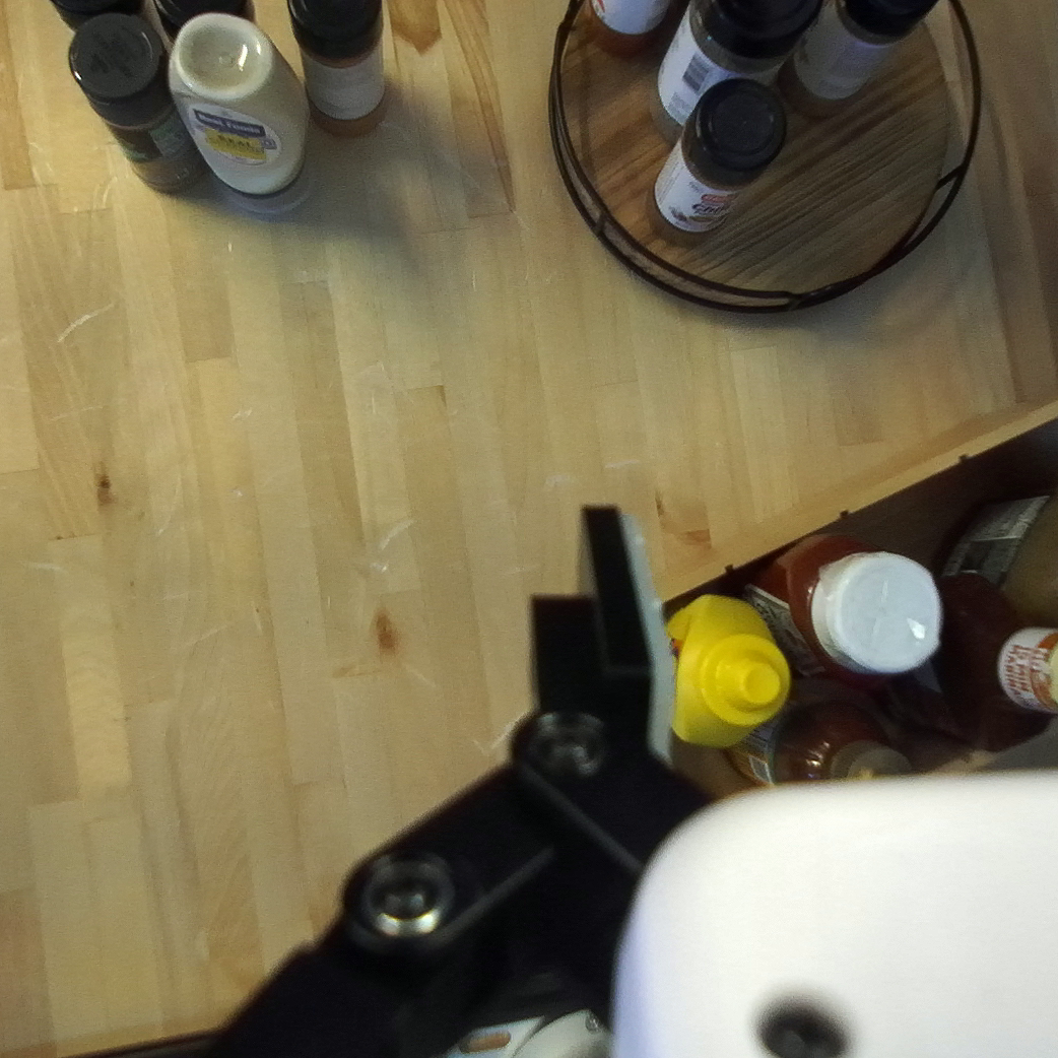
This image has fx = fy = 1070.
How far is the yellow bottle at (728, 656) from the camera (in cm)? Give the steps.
Actual span ≈ 6.9 cm
Opposite edges: (725, 597), (734, 745)
Apparent span = √((734 - 725)² + (745 - 597)²) = 148 px
Depth = focal length · actual span / apparent span = 1070 · 6.9 / 148 = 49.9 cm
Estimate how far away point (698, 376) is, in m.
0.62
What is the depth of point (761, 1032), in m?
0.07
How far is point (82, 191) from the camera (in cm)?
59.5
